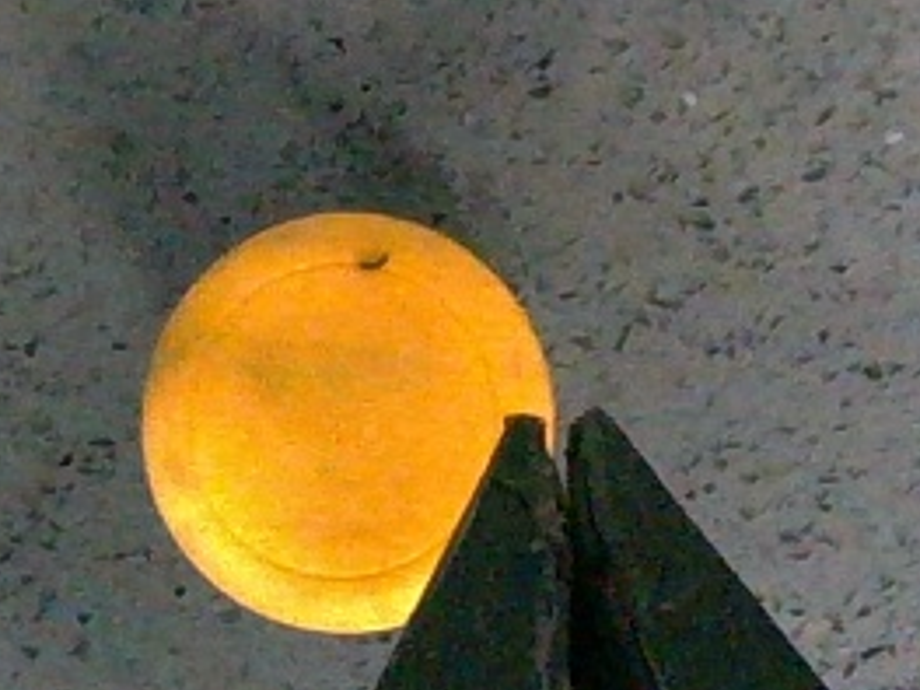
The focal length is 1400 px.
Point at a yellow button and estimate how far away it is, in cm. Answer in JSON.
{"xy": [344, 369], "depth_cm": 12.9}
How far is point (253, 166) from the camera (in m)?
0.210
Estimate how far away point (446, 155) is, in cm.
20.9
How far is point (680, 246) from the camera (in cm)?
20.6
